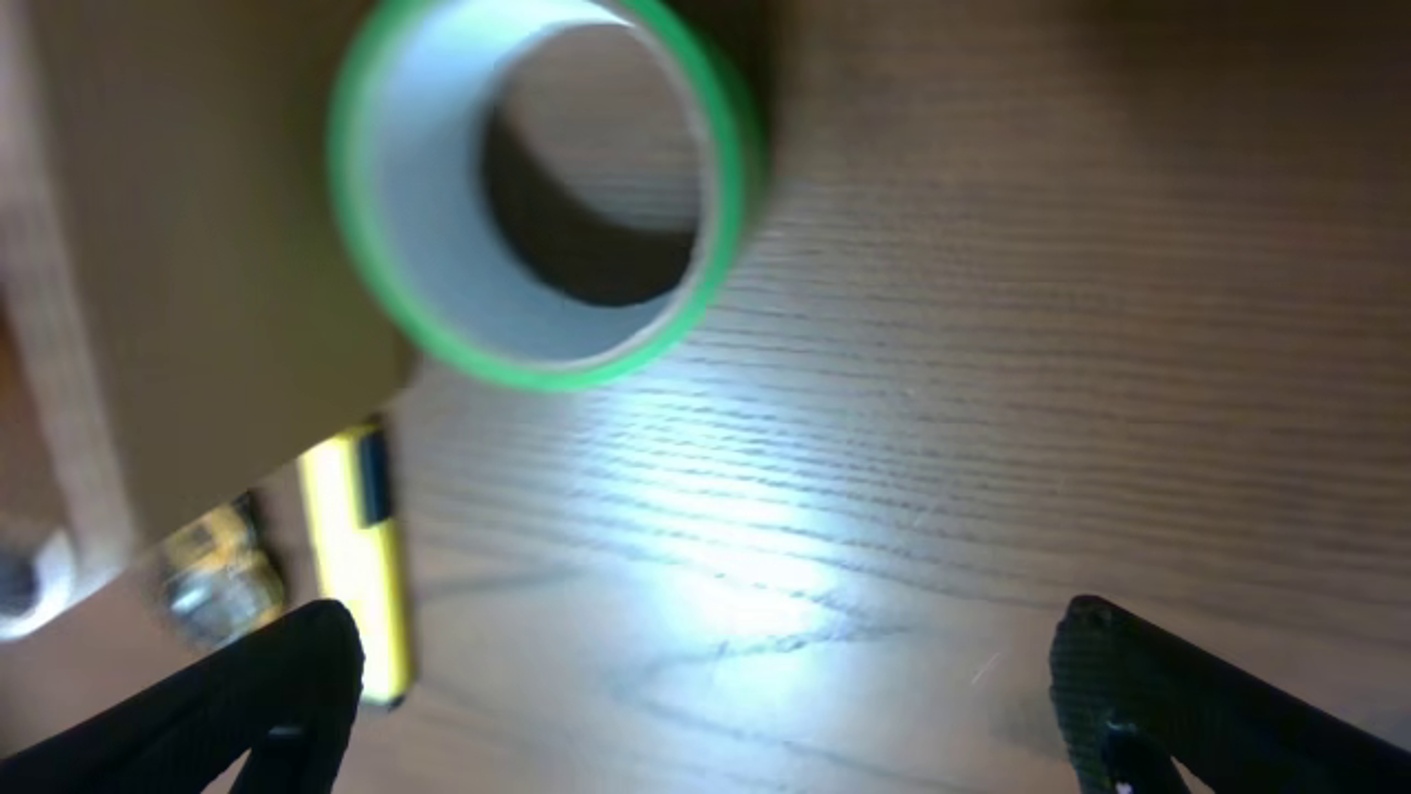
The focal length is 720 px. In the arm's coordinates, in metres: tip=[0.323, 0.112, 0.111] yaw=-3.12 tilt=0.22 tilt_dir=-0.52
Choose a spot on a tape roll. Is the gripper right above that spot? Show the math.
Tape roll: at (492, 320)
Going straight down, the gripper lands at: (779, 386)
Offset right in the image ≈ -0.069 m
Offset up in the image ≈ 0.025 m
Image right, in the arm's axes = (cos(yaw), sin(yaw)) = (cos(-3.12), sin(-3.12)) = (-1.000, -0.022)
Image up, in the arm's axes = (-sin(yaw), cos(yaw)) = (0.022, -1.000)
Move = offset right * image right + offset up * image up = -0.069 * (-1.000, -0.022) + 0.025 * (0.022, -1.000) = (0.070, -0.023) m
Target = tip + move = (0.323, 0.112) + (0.070, -0.023) = (0.393, 0.089) m
Length of the move = sqrt(0.070^2 + (-0.023)^2) = 0.074 m
Lined up (within 0.02 m)? 0.074 >= 0.02, so no
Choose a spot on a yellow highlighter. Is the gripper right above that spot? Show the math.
Yellow highlighter: at (345, 477)
Going straight down, the gripper lands at: (779, 386)
Offset right in the image ≈ -0.140 m
Offset up in the image ≈ -0.036 m
Image right, in the arm's axes = (cos(yaw), sin(yaw)) = (cos(-3.12), sin(-3.12)) = (-1.000, -0.022)
Image up, in the arm's axes = (-sin(yaw), cos(yaw)) = (0.022, -1.000)
Move = offset right * image right + offset up * image up = -0.140 * (-1.000, -0.022) + (-0.036) * (0.022, -1.000) = (0.139, 0.039) m
Target = tip + move = (0.323, 0.112) + (0.139, 0.039) = (0.462, 0.151) m
Length of the move = sqrt(0.139^2 + 0.039^2) = 0.144 m
Lined up (within 0.02 m)? 0.144 >= 0.02, so no
